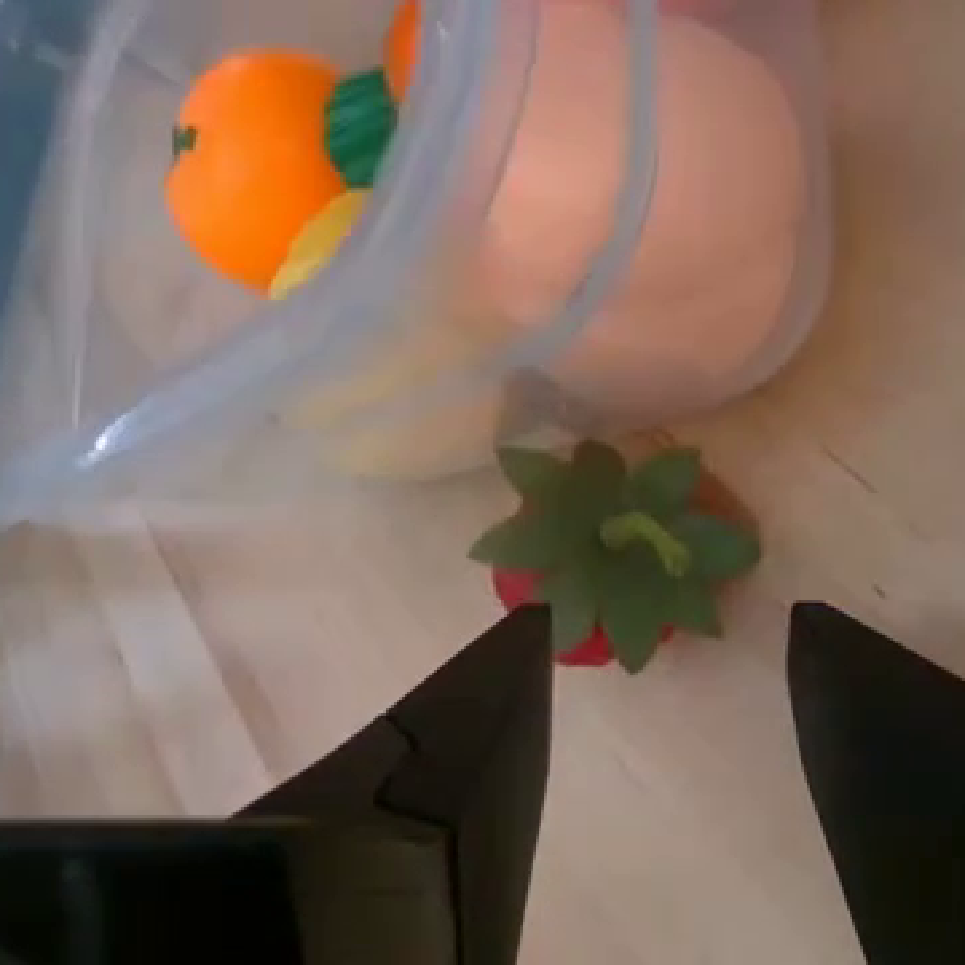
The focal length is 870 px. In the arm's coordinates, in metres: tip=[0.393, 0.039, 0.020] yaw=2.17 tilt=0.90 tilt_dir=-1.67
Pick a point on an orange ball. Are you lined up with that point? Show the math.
Orange ball: pixel (253, 178)
Where the gripper would land if lowered straight down: (826, 634)
Offset right in the picture ≈ -0.092 m
Offset up in the picture ≈ 0.088 m
Picture right, in the arm's axes = (cos(yaw), sin(yaw)) = (cos(2.17), sin(2.17)) = (-0.564, 0.826)
Picture up, in the arm's axes = (-sin(yaw), cos(yaw)) = (-0.826, -0.564)
Move = offset right × picture right + offset up × picture up = -0.092 × (-0.564, 0.826) + 0.088 × (-0.826, -0.564) = (-0.021, -0.126) m
New position = tip + move = (0.393, 0.039) + (-0.021, -0.126) = (0.372, -0.087) m
Distance to move = √((-0.021)² + (-0.126)²) = 0.128 m
Lined up (within 0.02 m)? 0.128 ≥ 0.02, so no
